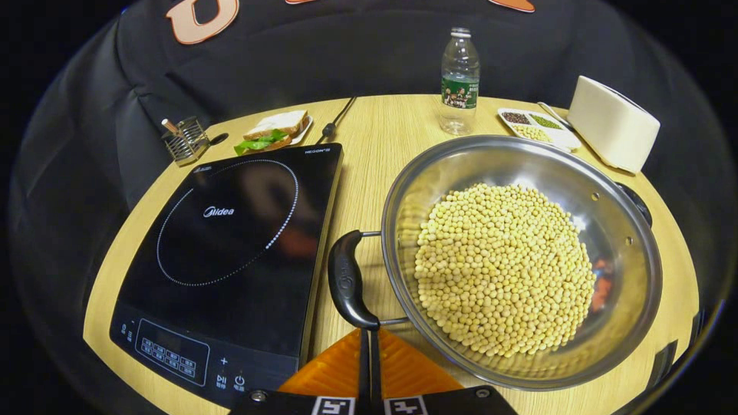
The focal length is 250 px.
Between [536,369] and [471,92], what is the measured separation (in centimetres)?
41.0

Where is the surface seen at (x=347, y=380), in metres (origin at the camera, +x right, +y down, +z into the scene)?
(-0.008, 0.080, 0.077)

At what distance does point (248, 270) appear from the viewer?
0.189 meters

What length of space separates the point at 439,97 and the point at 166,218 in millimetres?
638

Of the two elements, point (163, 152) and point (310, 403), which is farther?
point (163, 152)

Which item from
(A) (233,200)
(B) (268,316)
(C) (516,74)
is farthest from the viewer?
(C) (516,74)

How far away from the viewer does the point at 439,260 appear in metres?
0.213

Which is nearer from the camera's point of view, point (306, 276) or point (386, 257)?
point (386, 257)

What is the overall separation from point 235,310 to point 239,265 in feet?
0.159

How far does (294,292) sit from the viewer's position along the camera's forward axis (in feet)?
0.569

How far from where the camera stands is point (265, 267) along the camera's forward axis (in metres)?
0.191

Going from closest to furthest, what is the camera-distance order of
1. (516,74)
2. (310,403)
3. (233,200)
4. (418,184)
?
(310,403)
(418,184)
(233,200)
(516,74)

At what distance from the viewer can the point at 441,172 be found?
0.253m

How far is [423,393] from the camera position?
6.6cm

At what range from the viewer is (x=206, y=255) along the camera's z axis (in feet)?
0.668

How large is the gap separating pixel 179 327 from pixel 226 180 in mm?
218

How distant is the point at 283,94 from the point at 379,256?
26.18 inches

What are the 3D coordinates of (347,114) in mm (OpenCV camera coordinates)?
(-47, -236, 511)

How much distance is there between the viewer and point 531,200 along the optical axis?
0.253 m

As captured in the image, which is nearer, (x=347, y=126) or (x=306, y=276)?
(x=306, y=276)

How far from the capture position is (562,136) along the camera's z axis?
35.8cm

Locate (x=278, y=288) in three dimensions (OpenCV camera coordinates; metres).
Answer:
(-0.073, 0.072, 0.177)

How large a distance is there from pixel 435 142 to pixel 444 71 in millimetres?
140
